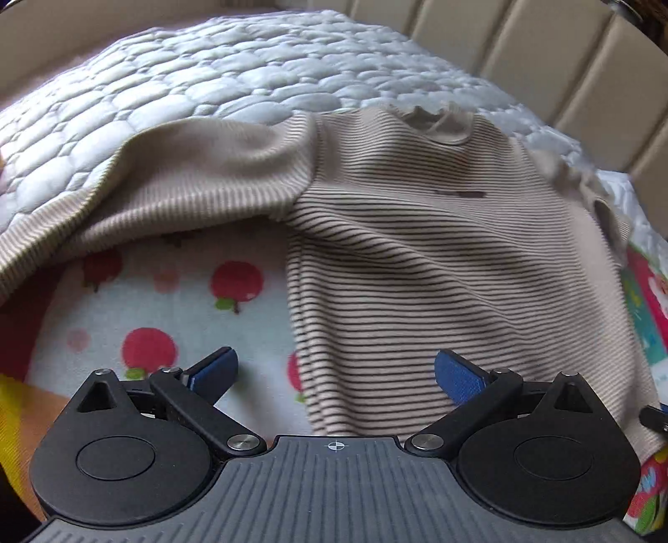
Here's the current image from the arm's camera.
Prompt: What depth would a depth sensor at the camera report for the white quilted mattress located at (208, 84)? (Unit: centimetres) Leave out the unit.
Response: 29.1

